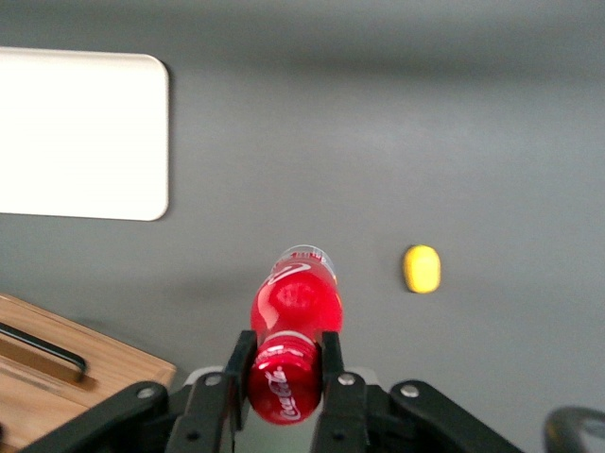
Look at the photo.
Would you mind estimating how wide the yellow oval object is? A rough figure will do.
6cm.
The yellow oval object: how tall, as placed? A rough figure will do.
4cm.
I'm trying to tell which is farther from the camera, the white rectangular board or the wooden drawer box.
The white rectangular board.
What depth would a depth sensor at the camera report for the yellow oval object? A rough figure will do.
58cm.
